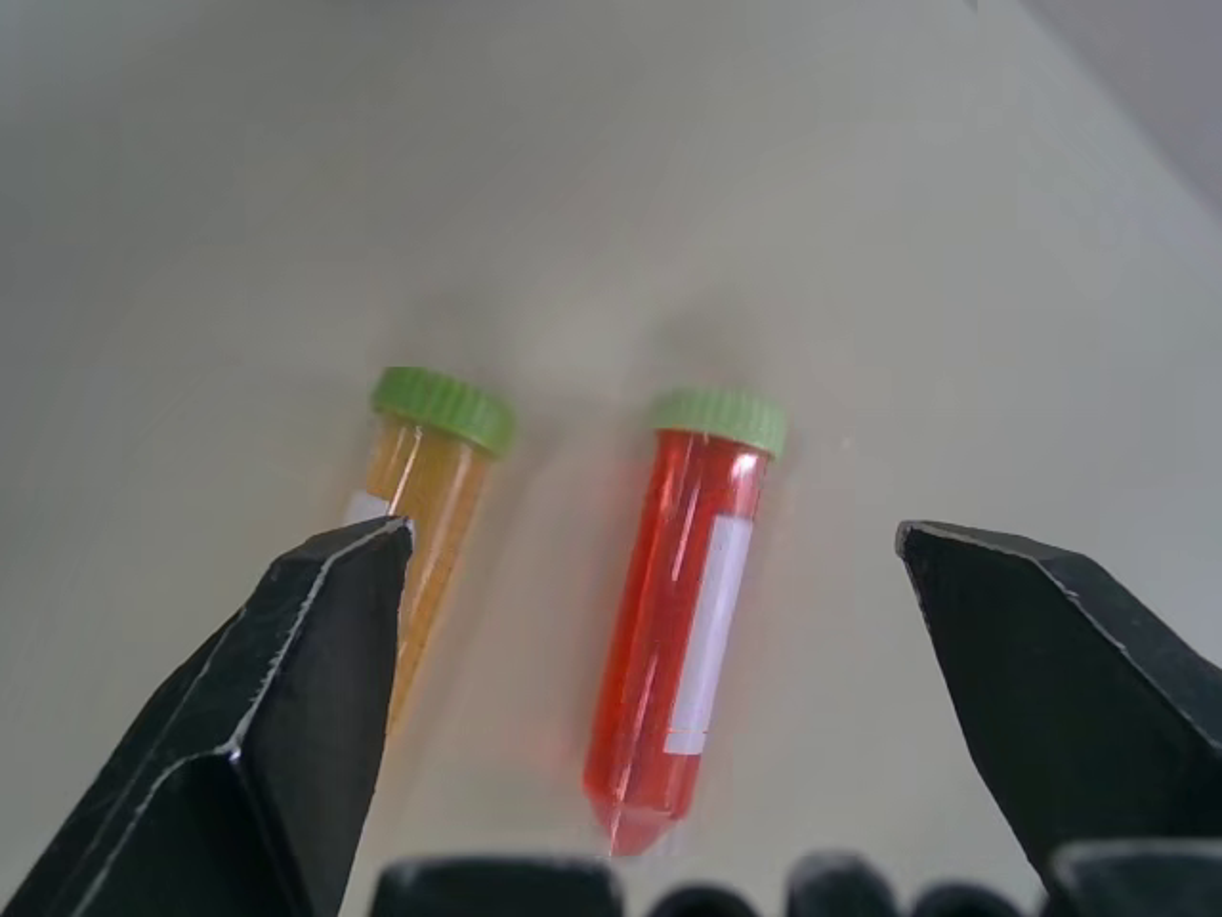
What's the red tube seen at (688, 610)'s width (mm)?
I'd put it at 28 millimeters.
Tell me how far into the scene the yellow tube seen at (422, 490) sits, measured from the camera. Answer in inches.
Estimated at 7.0 inches.
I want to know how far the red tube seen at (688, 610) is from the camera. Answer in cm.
Around 18.6 centimeters.
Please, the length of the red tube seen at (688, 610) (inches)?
Estimated 4.8 inches.
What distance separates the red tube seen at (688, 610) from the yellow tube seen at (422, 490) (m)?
My estimate is 0.071 meters.
